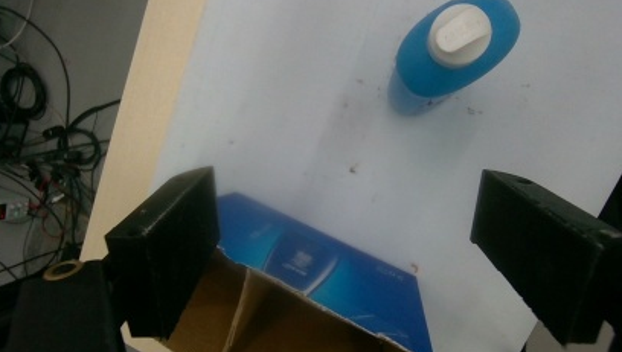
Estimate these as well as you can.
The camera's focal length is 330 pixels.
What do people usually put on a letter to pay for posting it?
A postage stamp

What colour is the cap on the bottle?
The cap is white.

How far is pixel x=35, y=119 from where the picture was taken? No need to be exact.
1265 mm

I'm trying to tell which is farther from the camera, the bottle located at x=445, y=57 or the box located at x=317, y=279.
the box

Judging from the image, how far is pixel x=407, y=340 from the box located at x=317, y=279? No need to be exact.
84 mm

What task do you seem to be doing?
Probably picking up or packing items on a table

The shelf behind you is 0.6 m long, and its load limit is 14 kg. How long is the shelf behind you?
0.6 m

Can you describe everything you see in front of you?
I'm looking down at a pale tabletop with a light wooden edge, where a blue bottle stands near an open cardboard box with a blue printed side. Two dark gripper fingers are at the sides of my view. Off the table on the left, tangled cables lie on the grey floor.

